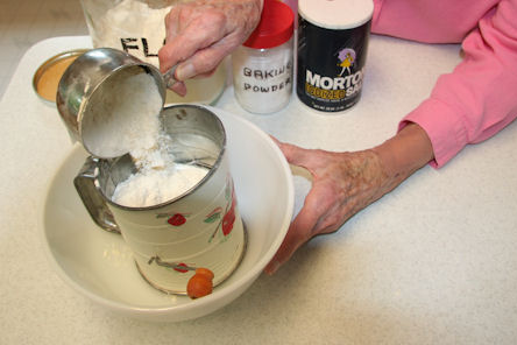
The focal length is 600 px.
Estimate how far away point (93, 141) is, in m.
0.549
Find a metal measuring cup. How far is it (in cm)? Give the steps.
Pixel: (93, 86)
Opposite edges: (62, 118), (136, 58)
Apparent size = sqrt((136 - 62)^2 + (118 - 58)^2) = 95 px
Physical size ≈ 8.5 cm
Depth = focal length * physical size / apparent size = 600 * 8.5 / 95 = 53.7 cm
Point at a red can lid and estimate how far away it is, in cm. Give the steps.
Pixel: (271, 26)
Opposite edges: (257, 48), (285, 5)
Apparent size = sqrt((285 - 257)^2 + (48 - 5)^2) = 51 px
Physical size ≈ 5.9 cm
Depth = focal length * physical size / apparent size = 600 * 5.9 / 51 = 69.4 cm
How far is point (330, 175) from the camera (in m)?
0.647
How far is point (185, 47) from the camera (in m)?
0.620
